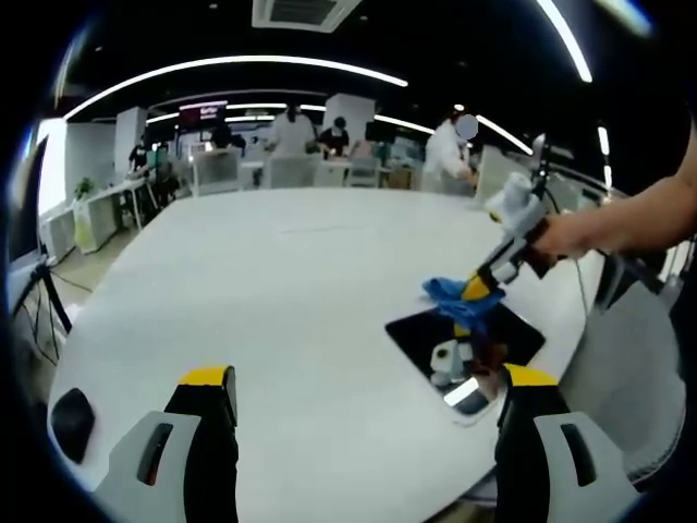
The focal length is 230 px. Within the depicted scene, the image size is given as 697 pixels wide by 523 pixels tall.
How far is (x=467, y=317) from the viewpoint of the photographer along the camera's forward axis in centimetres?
30.6

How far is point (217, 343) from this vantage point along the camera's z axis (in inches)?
8.98

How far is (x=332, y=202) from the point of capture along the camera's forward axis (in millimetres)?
887

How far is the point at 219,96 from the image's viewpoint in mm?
2418

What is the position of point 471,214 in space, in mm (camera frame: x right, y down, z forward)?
(574, -264, 1075)

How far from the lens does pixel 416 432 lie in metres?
0.167

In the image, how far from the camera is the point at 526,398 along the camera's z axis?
0.064 m

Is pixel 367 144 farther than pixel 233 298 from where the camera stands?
Yes

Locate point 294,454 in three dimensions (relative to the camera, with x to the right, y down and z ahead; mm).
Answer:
(-54, 156, 137)

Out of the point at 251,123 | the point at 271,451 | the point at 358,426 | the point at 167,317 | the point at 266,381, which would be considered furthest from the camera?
the point at 251,123

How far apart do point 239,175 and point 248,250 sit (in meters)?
1.803

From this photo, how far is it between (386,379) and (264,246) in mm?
379

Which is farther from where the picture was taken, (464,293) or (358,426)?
(464,293)

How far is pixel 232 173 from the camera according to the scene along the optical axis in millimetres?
1770

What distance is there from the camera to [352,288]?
1.212 feet

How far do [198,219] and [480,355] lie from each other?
0.801m

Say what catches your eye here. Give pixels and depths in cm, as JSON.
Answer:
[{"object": "cloth", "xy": [452, 292], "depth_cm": 33.2}]

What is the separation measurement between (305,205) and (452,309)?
65.4 cm
